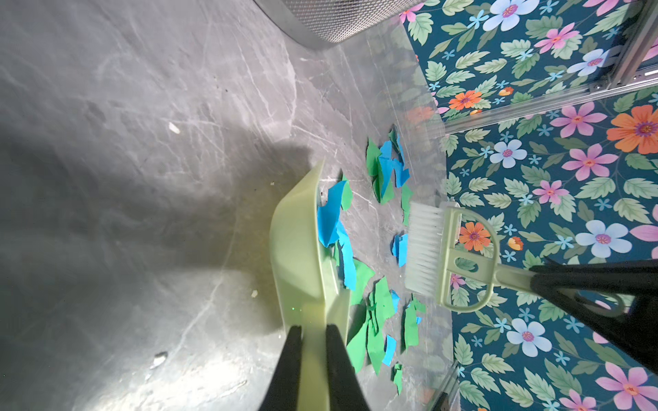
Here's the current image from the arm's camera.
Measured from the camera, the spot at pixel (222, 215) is 14.0 cm away.
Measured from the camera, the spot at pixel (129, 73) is 10.7 cm away.
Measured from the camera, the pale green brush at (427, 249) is 25.8 cm away.
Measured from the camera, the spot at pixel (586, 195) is 60.9 cm away.
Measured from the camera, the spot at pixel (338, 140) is 24.7 cm away.
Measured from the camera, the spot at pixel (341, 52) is 26.6 cm away.
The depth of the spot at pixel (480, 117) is 77.1 cm.
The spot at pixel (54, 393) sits 8.4 cm from the camera.
